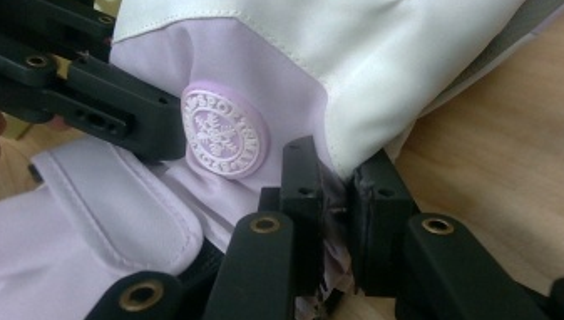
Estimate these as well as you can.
range the surface at (x=528, y=272) to the surface at (x=405, y=220) ... 6.5 cm.
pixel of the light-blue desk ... Not in view.
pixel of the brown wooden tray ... Not visible.
distance camera to the surface at (x=79, y=39) ... 14.5 cm.
